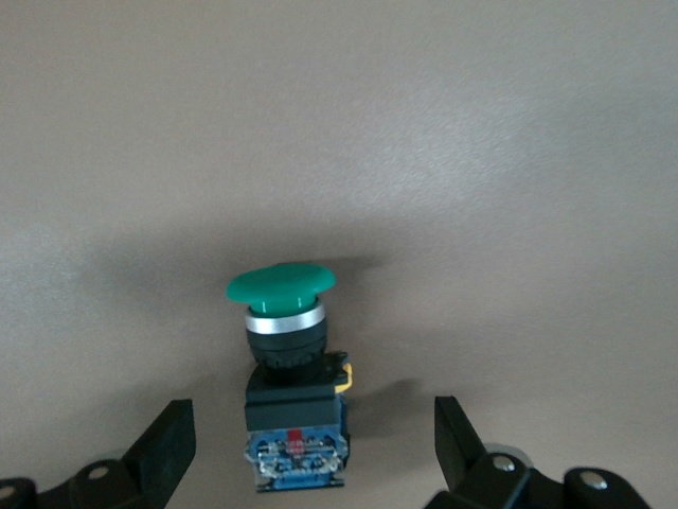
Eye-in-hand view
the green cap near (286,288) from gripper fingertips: 5.1 cm
